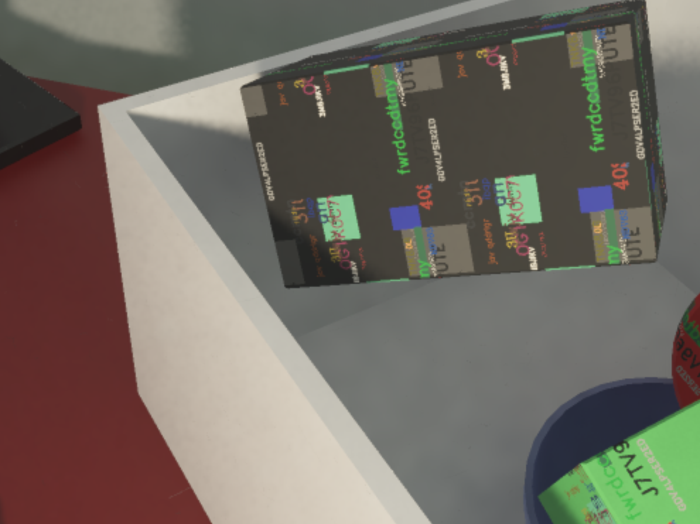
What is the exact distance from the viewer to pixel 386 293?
1.728ft

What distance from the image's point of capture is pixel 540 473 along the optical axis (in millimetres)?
418

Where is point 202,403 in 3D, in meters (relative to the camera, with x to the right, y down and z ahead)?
(-0.056, 0.054, 0.374)

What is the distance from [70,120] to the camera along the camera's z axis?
24.24 inches

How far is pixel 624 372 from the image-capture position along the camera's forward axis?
19.90 inches

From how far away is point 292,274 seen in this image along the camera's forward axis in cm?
35.3

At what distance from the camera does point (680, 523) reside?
9.64 inches

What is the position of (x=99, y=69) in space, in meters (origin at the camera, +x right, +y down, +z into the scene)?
(-0.206, -0.158, 0.803)

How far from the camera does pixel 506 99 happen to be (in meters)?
0.307

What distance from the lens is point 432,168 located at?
322mm

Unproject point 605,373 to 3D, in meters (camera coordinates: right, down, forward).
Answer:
(0.129, 0.056, 0.504)

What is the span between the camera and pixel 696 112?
505 mm
